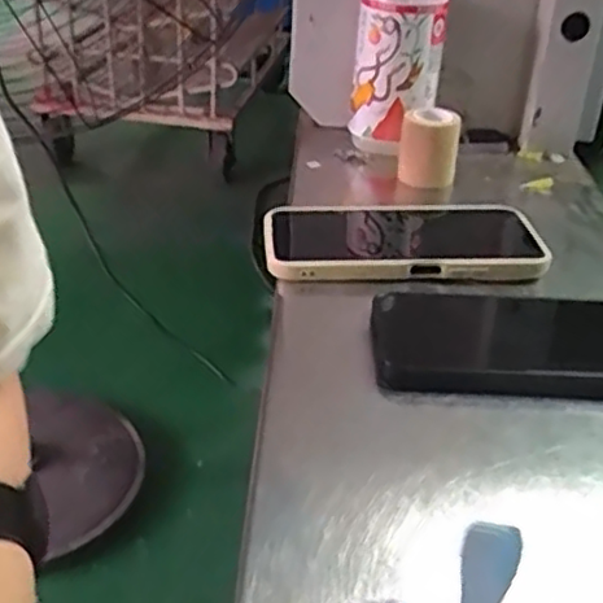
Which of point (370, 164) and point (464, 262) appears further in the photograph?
point (370, 164)

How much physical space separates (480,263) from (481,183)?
0.552ft

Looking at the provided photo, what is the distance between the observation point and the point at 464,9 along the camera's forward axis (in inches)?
25.57

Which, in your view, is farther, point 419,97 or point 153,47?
point 153,47

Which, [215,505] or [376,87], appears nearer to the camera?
[376,87]

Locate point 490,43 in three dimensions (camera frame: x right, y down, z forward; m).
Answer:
(0.154, -0.210, 0.650)

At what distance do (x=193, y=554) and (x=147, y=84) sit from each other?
133.1cm

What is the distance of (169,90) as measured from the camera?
2.119 m

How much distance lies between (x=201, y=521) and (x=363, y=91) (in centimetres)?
85.2

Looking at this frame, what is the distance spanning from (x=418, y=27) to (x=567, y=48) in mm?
136

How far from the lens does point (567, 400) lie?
399 millimetres

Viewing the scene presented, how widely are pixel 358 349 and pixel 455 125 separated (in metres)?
0.207

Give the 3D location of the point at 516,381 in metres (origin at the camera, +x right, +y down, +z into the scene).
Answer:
(0.105, 0.039, 0.396)

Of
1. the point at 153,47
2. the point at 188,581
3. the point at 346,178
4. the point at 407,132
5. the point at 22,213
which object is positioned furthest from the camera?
the point at 153,47

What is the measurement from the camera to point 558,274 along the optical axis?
0.509m

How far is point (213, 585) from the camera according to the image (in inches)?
47.91

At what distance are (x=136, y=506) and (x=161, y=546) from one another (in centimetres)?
9.1

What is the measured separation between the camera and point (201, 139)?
2.183 meters

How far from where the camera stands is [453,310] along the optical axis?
47.4cm

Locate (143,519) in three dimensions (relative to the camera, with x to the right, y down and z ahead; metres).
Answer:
(-0.261, 0.359, 1.320)

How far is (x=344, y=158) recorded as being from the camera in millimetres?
659

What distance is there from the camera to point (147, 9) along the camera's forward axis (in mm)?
2059

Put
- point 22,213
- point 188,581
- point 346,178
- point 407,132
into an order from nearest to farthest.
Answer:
point 22,213 → point 407,132 → point 346,178 → point 188,581
